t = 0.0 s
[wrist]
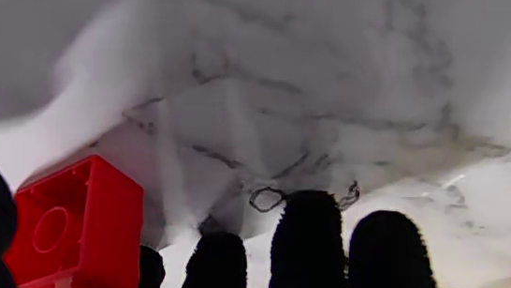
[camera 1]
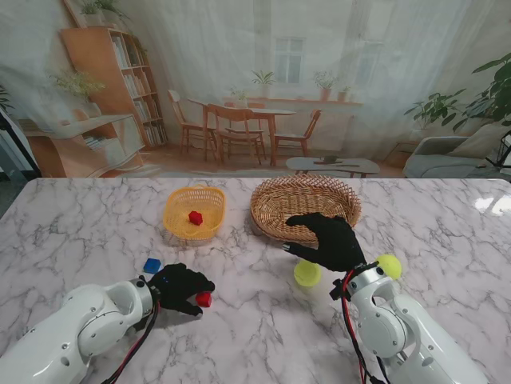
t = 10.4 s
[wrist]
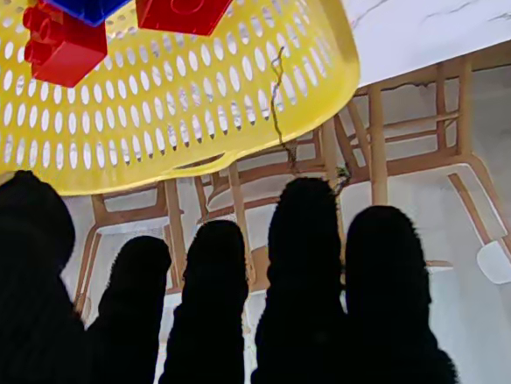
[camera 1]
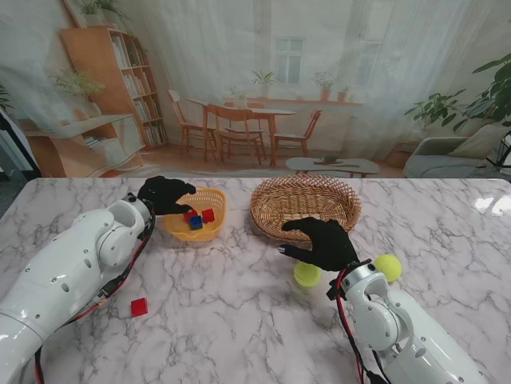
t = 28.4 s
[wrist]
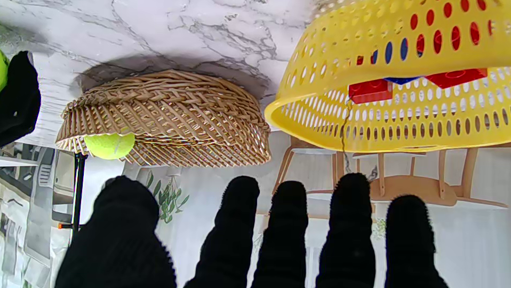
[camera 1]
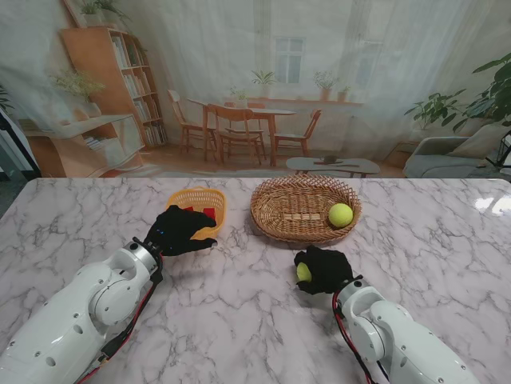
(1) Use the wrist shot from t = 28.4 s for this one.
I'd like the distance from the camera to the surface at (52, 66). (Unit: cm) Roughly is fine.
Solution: 32 cm
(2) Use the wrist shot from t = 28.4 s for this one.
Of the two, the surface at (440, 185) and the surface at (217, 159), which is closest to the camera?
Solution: the surface at (217, 159)
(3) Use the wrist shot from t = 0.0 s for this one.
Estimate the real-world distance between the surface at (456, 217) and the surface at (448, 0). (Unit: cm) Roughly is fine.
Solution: 8 cm
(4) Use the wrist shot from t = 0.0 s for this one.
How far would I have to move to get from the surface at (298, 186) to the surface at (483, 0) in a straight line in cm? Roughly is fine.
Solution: 6 cm
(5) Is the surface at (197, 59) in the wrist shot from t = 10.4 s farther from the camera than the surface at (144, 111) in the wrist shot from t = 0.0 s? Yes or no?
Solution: yes
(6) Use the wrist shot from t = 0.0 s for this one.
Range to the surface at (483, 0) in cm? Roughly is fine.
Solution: 10 cm
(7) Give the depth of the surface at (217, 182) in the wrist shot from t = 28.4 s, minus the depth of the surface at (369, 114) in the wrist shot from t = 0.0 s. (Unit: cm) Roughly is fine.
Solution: 76 cm
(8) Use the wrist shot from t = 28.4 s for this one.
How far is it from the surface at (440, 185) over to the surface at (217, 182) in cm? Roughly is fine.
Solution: 58 cm
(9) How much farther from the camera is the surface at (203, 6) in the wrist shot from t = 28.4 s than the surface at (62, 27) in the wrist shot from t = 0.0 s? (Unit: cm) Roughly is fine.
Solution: 11 cm
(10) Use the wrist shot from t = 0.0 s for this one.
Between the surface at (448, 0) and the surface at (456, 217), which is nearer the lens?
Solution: the surface at (448, 0)
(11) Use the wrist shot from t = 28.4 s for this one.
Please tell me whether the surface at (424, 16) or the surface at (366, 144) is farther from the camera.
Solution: the surface at (366, 144)
